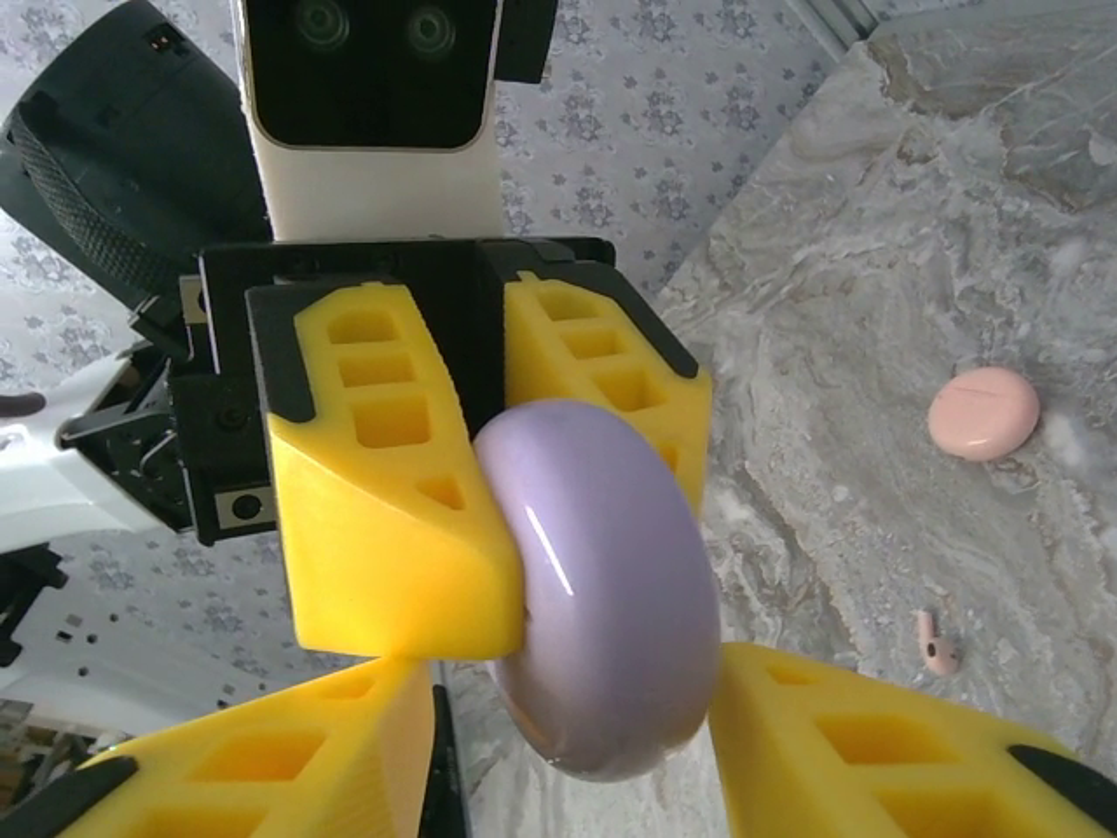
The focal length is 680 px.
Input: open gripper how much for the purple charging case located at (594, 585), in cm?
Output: 2.0 cm
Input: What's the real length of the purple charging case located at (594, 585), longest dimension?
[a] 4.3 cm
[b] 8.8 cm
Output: a
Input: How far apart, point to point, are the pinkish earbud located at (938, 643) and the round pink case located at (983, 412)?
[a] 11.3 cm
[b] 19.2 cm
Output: a
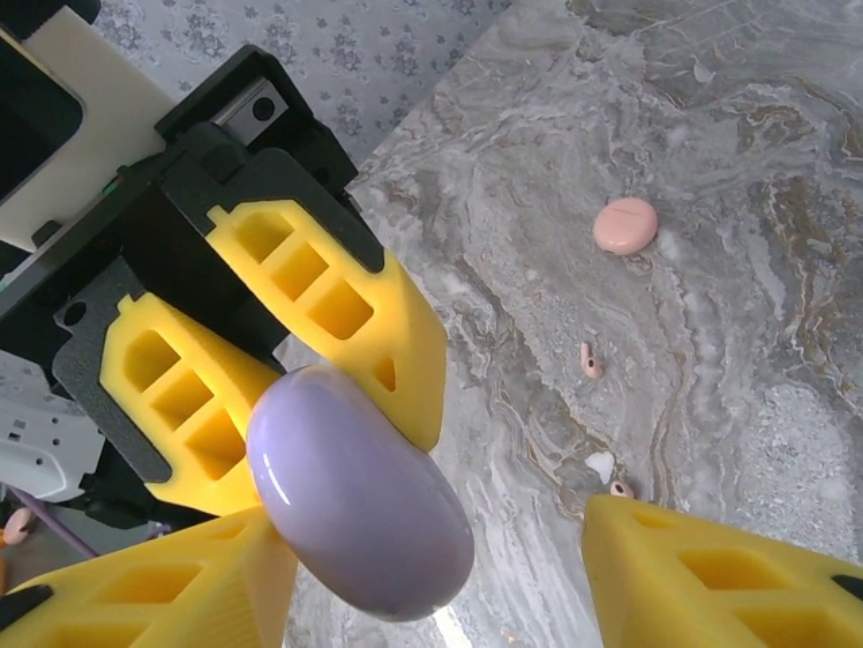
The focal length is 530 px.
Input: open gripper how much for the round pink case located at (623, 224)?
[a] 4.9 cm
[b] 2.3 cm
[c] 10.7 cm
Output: a
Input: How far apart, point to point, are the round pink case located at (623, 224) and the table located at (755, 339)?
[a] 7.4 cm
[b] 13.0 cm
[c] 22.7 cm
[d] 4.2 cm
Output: b
